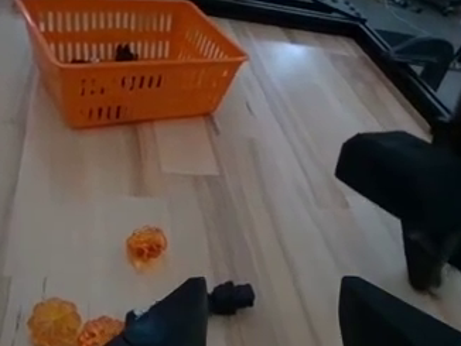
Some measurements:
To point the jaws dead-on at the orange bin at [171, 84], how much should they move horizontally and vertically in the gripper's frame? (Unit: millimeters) You'd move 53 millimeters left and 29 millimeters up.
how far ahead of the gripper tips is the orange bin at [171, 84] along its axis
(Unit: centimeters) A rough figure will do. Looks like 26 centimeters.
